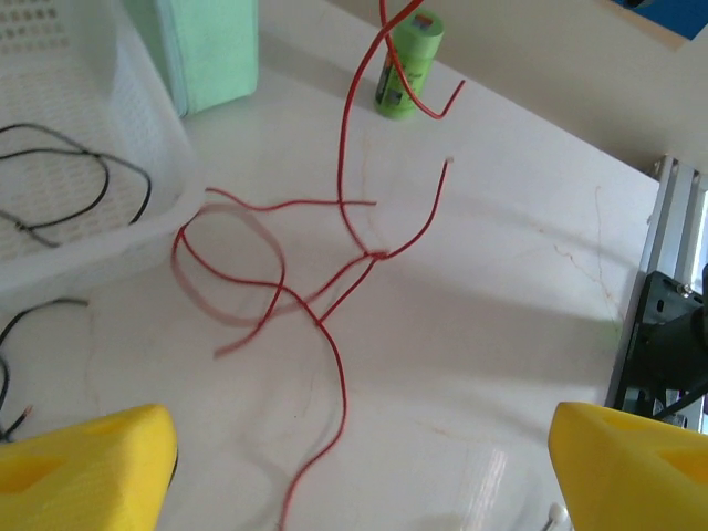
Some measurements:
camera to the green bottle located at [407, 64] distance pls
Around 44.9 centimetres.
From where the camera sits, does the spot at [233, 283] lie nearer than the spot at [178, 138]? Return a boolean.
False
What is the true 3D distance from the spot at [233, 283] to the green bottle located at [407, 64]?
Around 28.4 centimetres.
